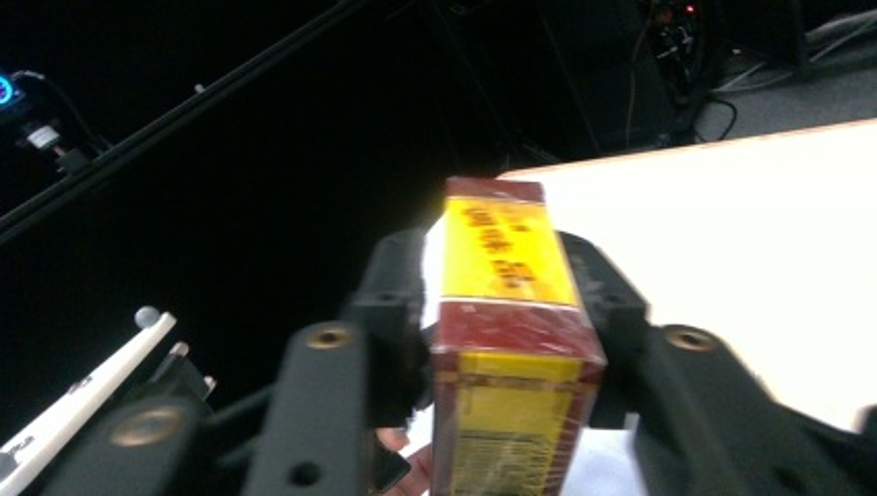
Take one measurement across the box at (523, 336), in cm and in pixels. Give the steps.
Real span ≈ 2.5 cm
Edge pixels: (435, 336), (596, 336)
Apparent span = 596 - 435 = 161 px
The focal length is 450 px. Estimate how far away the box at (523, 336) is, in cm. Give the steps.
Distance from the camera = focal length * real span / apparent span = 450 * 2.5 / 161 = 7.0 cm
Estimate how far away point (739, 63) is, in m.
1.84
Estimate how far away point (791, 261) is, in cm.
30.3
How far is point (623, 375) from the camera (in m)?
0.08
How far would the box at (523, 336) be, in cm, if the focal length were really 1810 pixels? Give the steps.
Distance from the camera = focal length * real span / apparent span = 1810 * 2.5 / 161 = 28.1 cm
